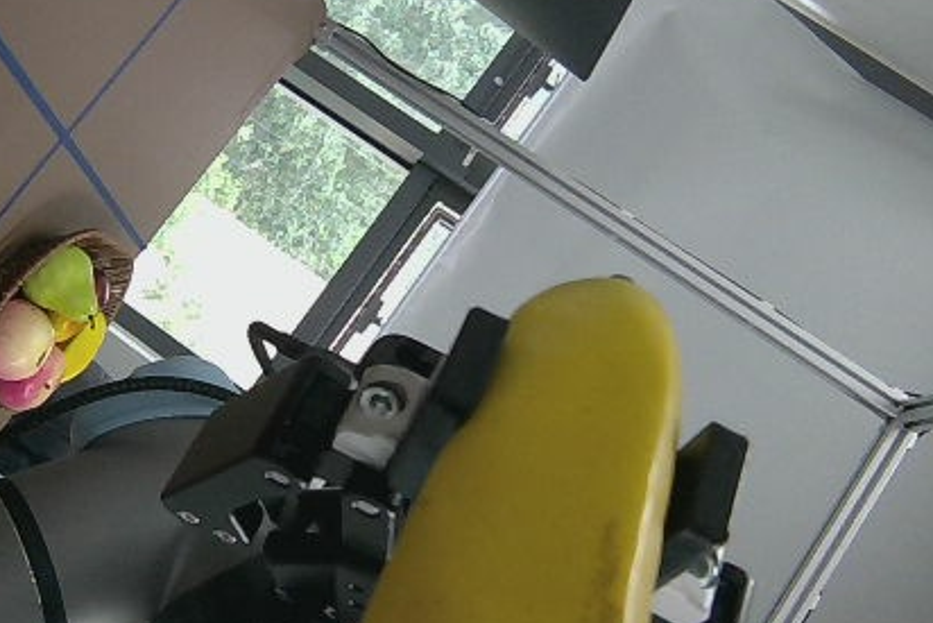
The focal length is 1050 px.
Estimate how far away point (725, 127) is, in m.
2.781
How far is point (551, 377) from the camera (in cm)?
19.5
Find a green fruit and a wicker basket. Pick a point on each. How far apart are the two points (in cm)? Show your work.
Green fruit: at (60, 286), depth ≈ 105.4 cm
Wicker basket: at (5, 279), depth ≈ 103.3 cm
Offset across the image ≈ 4.9 cm
Depth offset = 105.4 − 103.3 = 2.1 cm
Total distance = √(offset across the image² + depth offset²) = √(4.9² + 2.1²) = 5.3 cm
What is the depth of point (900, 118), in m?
2.760
